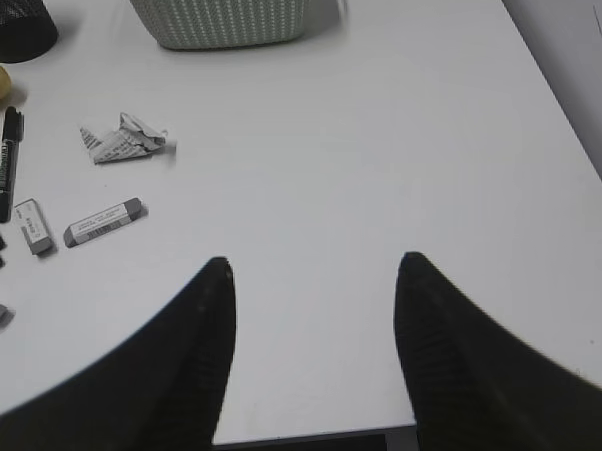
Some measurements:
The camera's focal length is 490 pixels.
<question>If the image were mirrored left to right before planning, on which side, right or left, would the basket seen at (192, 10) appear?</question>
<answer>right</answer>
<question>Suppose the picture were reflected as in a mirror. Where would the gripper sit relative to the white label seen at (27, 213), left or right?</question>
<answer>left</answer>
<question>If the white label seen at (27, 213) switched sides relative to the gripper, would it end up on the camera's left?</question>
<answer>no</answer>
